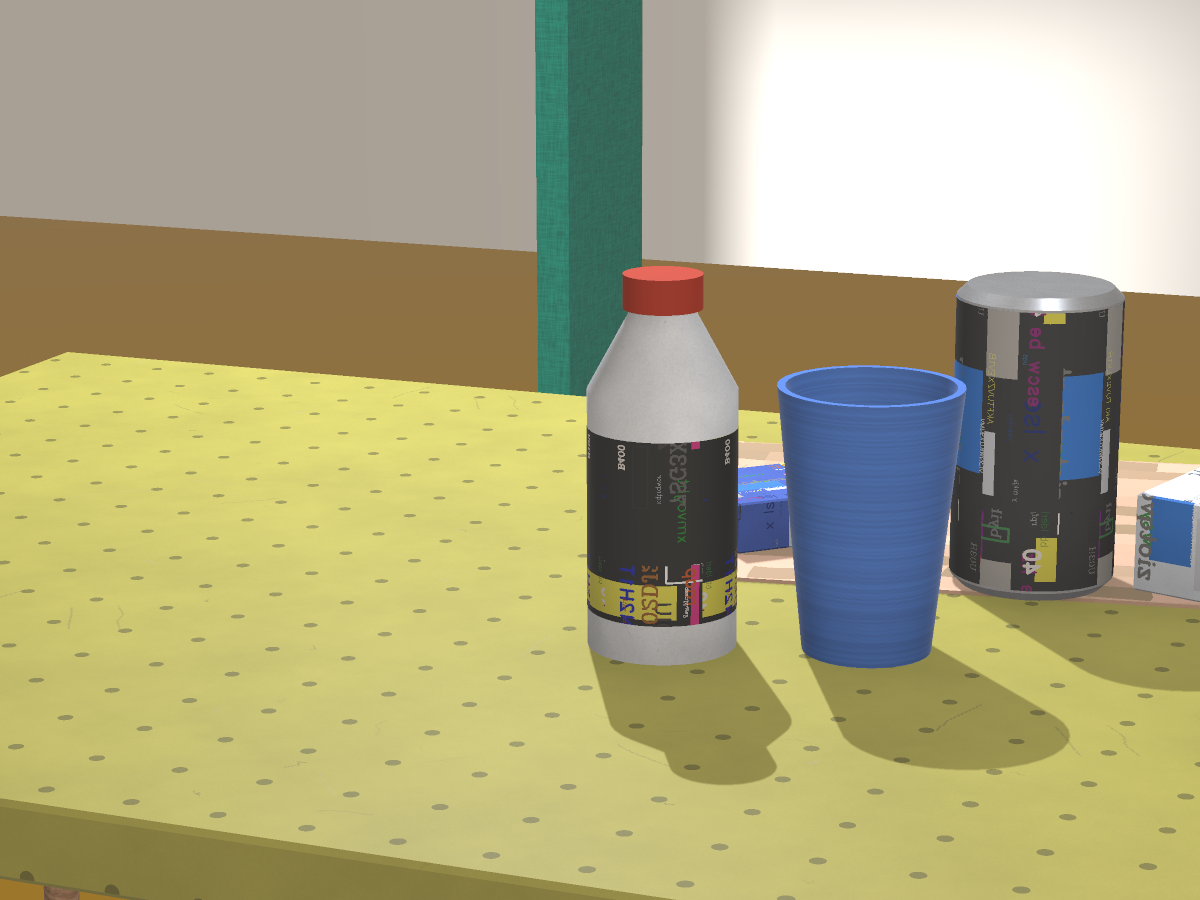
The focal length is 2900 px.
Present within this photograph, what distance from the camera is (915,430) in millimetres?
1043

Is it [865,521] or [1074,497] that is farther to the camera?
[1074,497]

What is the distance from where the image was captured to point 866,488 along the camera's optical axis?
1049 mm

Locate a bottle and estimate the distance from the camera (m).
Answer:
(662, 481), 1.059 m

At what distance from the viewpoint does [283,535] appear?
4.101ft

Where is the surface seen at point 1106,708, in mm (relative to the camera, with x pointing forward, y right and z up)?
(1028, 180, -92)

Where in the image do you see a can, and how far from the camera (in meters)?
(1037, 434), 1.129 meters

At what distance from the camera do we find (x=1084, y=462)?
113.5 cm

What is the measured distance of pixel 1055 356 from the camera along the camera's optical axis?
1121mm

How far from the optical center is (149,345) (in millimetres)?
5281

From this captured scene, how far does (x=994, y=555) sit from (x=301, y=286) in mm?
4760

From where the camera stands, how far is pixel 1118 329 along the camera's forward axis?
113.5cm

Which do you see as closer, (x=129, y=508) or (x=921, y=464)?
(x=921, y=464)

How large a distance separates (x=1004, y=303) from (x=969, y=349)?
2.6 cm

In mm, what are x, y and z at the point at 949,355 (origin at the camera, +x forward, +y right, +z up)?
(5181, 625, 169)

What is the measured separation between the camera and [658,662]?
1.08 metres

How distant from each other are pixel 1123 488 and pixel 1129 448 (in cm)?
8.3

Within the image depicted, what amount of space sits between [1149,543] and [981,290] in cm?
12.3

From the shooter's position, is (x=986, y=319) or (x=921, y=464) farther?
(x=986, y=319)
